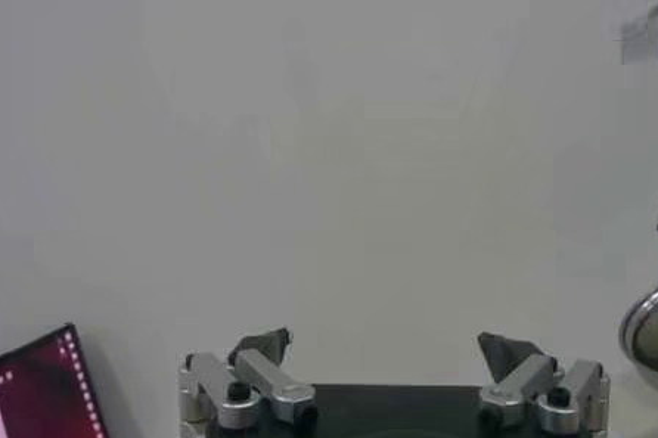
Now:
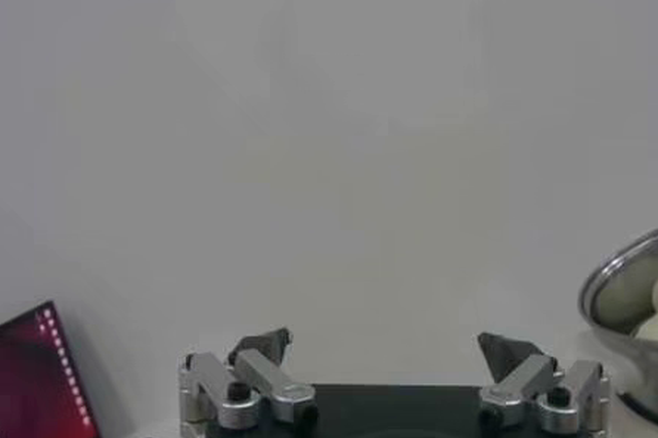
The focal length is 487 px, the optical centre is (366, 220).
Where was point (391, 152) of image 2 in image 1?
[417, 179]
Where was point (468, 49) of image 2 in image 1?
[496, 76]
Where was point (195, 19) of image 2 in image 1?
[224, 47]
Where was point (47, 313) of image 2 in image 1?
[68, 336]
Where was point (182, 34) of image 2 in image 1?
[210, 61]
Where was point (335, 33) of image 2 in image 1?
[362, 60]
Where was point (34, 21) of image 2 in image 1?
[68, 48]
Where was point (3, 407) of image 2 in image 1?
[21, 431]
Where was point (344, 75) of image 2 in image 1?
[370, 102]
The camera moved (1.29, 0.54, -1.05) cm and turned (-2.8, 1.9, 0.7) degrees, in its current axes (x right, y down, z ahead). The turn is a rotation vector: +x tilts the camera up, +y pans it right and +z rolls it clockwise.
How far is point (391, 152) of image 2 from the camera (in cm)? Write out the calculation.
Same point in image 1: (417, 179)
Lens distortion: small
Without the rotation = (417, 179) rotated by (2.8, -1.9, -0.7) degrees = (400, 155)
Parallax in x = 400 - 391 = 9 px, too small to triangulate
Depth by eye ≈ 72.5 cm
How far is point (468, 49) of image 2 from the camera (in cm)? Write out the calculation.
Same point in image 1: (496, 76)
Lens distortion: small
Without the rotation = (496, 76) rotated by (2.8, -1.9, -0.7) degrees = (479, 50)
Parallax in x = 479 - 468 = 11 px
Pixels from centre = 479 - 366 = 113 px
Depth = (focal length · move right - pixels from centre · move ahead) / parallax = (487 · 1.29 - 113 · (-1.05)) / 11 = (628.23 - (-118.65)) / 11 = 746.88 / 11 = 67.9 cm
